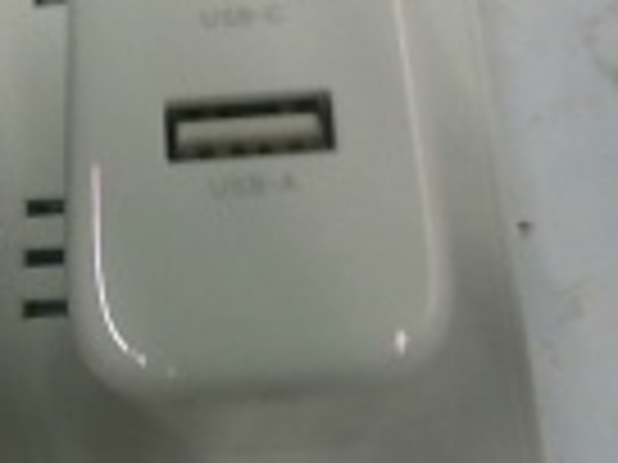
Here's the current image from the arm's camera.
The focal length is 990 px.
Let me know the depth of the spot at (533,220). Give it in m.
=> Approximately 0.154 m
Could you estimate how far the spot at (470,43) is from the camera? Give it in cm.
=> Approximately 12.9 cm
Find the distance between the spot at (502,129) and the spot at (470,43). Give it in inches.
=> Approximately 1.2 in
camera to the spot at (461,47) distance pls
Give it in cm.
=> Approximately 12.8 cm
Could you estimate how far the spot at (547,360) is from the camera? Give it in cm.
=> Approximately 14.8 cm
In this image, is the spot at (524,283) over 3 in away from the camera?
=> Yep
